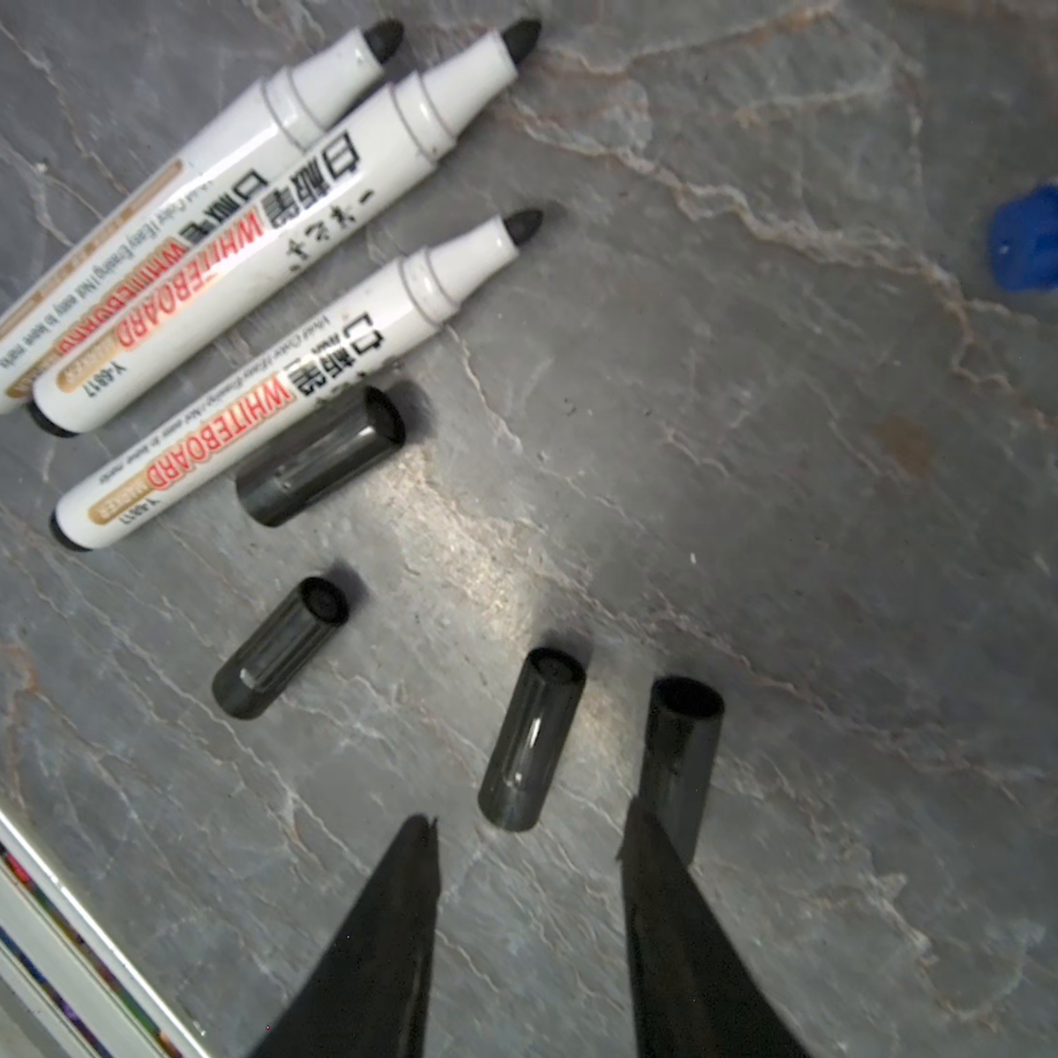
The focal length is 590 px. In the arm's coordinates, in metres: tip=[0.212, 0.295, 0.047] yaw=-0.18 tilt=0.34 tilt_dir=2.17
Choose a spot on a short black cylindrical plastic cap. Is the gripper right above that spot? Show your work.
Short black cylindrical plastic cap: at (309, 615)
Spot straight below the gripper: (551, 752)
Gap right in the picture ≈ -0.052 m
Gap up in the picture ≈ 0.023 m
Picture right, in the arm's axes = (cos(yaw), sin(yaw)) = (cos(-0.18), sin(-0.18)) = (0.984, -0.179)
Picture up, in the arm's axes = (-sin(yaw), cos(yaw)) = (0.179, 0.984)
Move = gap right × picture right + gap up × picture up = -0.052 × (0.984, -0.179) + 0.023 × (0.179, 0.984) = (-0.047, 0.032) m
Target = tip + move = (0.212, 0.295) + (-0.047, 0.032) = (0.165, 0.327) m
Length of the move = √((-0.047)² + 0.032²) = 0.057 m
Lined up (within 0.02 m)? 0.057 ≥ 0.02, so no
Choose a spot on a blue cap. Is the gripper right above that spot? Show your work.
Blue cap: at (1032, 229)
Spot straight below the gripper: (551, 752)
Gap right in the picture ≈ 0.066 m
Gap up in the picture ≈ 0.087 m
Picture right, in the arm's axes = (cos(yaw), sin(yaw)) = (cos(-0.18), sin(-0.18)) = (0.984, -0.179)
Picture up, in the arm's axes = (-sin(yaw), cos(yaw)) = (0.179, 0.984)
Move = gap right × picture right + gap up × picture up = 0.066 × (0.984, -0.179) + 0.087 × (0.179, 0.984) = (0.081, 0.074) m
Target = tip + move = (0.212, 0.295) + (0.081, 0.074) = (0.293, 0.369) m
Length of the move = √(0.081² + 0.074²) = 0.110 m
Lined up (within 0.02 m)? 0.110 ≥ 0.02, so no
